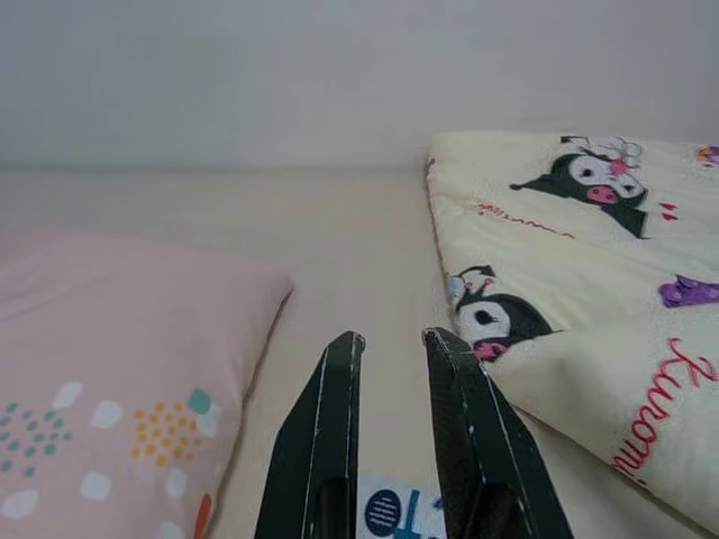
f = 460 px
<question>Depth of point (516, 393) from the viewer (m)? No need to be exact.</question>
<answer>0.49</answer>
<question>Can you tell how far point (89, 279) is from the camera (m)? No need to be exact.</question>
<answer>0.47</answer>
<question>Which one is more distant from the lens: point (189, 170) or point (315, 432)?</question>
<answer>point (189, 170)</answer>
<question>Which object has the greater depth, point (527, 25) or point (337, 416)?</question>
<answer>point (527, 25)</answer>
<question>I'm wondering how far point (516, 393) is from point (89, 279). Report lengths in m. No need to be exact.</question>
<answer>0.46</answer>
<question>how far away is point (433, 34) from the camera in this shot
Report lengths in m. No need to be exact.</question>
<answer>0.80</answer>
